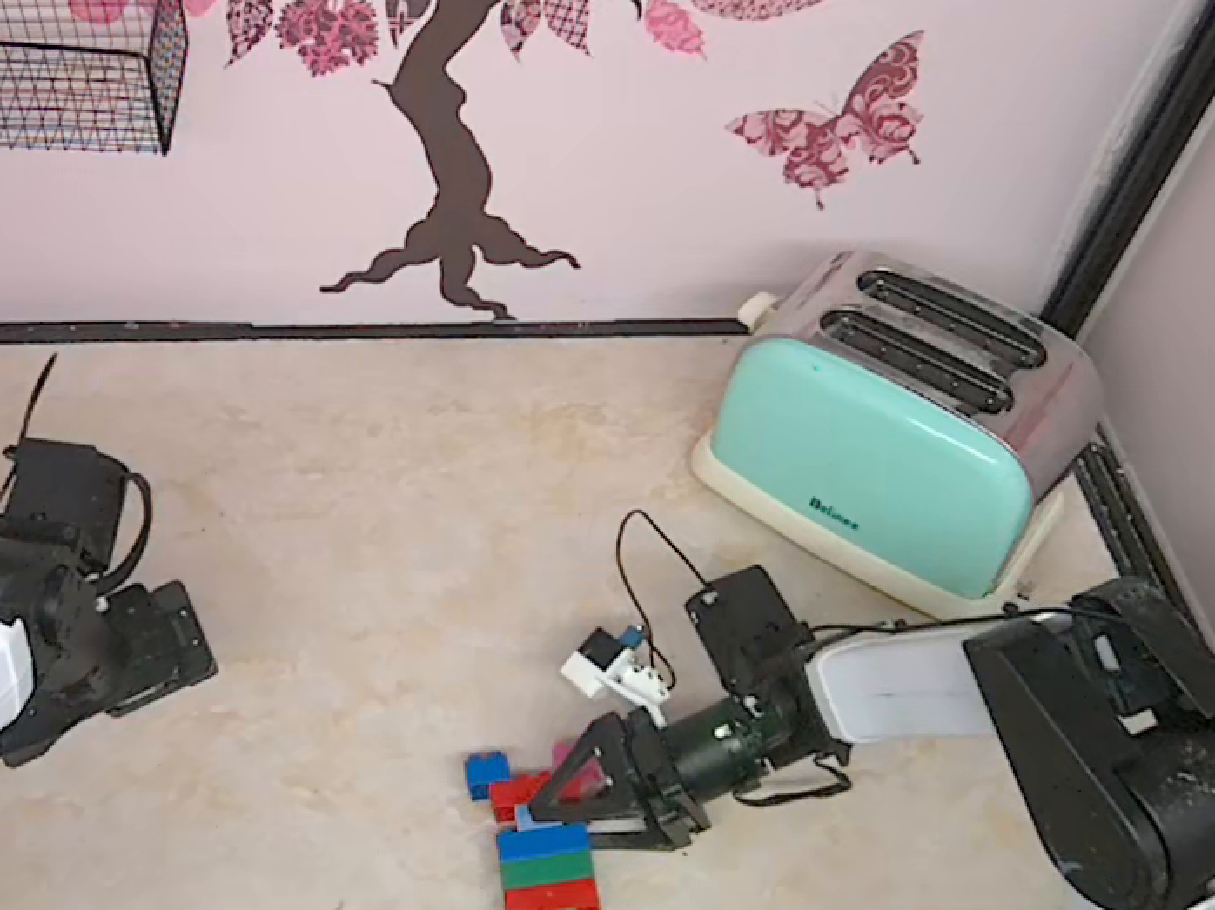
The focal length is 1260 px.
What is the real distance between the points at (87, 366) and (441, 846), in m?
0.580
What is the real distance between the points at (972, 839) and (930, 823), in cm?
3.0
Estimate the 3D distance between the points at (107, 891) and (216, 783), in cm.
10.6
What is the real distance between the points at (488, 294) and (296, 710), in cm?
47.5
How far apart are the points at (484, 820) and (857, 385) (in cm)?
42.4
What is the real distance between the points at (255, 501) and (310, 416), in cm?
10.9
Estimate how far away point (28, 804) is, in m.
0.936
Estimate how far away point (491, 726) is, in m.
0.973
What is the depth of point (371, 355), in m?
1.238
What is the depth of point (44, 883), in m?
0.894
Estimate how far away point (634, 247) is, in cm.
122.8
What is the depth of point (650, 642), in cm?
92.2
